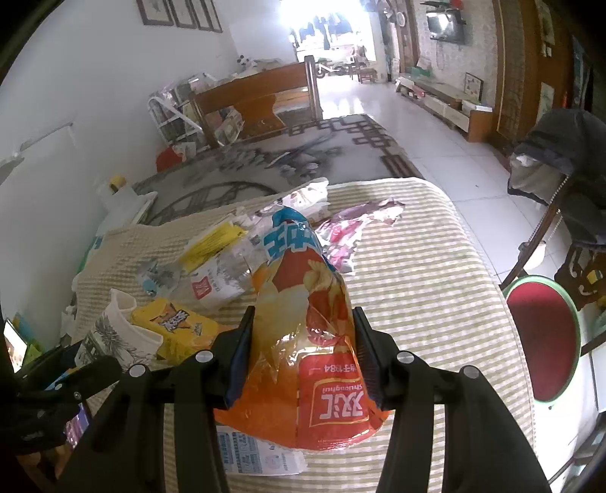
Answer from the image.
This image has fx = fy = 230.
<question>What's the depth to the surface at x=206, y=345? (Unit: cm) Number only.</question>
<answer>19.7</answer>
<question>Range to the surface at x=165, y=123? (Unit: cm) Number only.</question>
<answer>86.7</answer>
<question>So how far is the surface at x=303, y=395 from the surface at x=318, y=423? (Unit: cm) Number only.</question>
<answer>1.4</answer>
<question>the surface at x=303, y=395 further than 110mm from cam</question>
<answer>no</answer>
